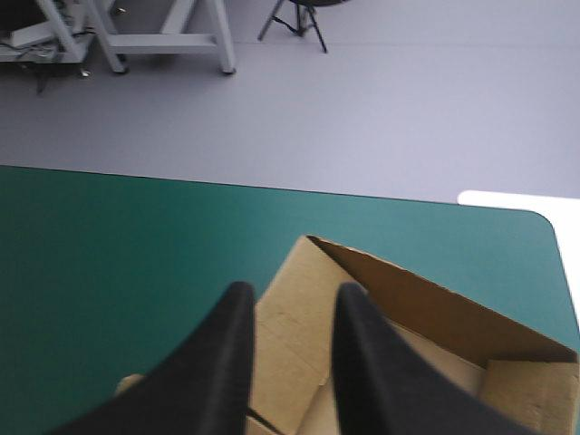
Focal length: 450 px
**From the viewpoint of this shot, is the point at <445, 283> under 140 centimetres away?
A) Yes
B) No**
A

**how far is the point at <542, 122> from the point at <472, 88> in real life
A) 19 centimetres
B) 28 centimetres
C) 42 centimetres
D) 61 centimetres**
B

**How far from the camera would you say the point at <472, 88> is?
A) 62 centimetres
B) 124 centimetres
C) 87 centimetres
D) 175 centimetres**
D

**I'm checking: the point at <106, 128> further than 82 centimetres from the camera?
A) Yes
B) No**
A

**Which lies at the greater depth: the point at <542, 122> or the point at <76, 81>?
A) the point at <76, 81>
B) the point at <542, 122>**
A

**Please verify whether the lens is less than 70 centimetres from the point at <465, 308>.
A) Yes
B) No**
A

**Does the point at <262, 76> sit beyond the 100 centimetres mark from the camera?
A) No
B) Yes**
B

